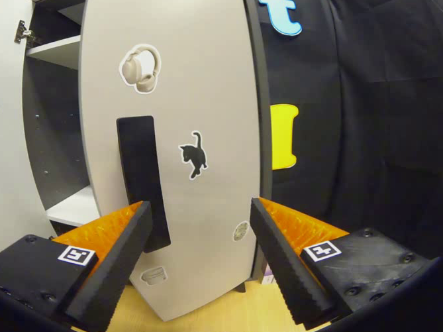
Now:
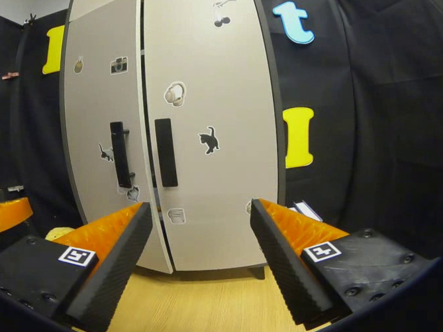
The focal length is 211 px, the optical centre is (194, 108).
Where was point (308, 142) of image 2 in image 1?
[291, 142]
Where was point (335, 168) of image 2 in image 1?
[319, 171]
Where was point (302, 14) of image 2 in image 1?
[290, 5]
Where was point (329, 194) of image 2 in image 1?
[312, 199]
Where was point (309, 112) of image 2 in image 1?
[294, 110]
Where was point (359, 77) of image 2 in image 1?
[348, 75]
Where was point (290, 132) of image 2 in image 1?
[273, 130]
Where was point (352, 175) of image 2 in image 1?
[337, 177]
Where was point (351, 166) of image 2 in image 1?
[336, 167]
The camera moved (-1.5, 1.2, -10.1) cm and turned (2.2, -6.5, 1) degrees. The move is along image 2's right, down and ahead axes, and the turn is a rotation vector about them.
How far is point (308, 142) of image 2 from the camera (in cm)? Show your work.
In image 1: (291, 142)
Lens distortion: too large to triangulate
Depth by eye ≈ 91.7 cm
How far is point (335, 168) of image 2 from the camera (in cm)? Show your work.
In image 1: (319, 171)
Lens distortion: too large to triangulate
Depth by eye ≈ 90.0 cm
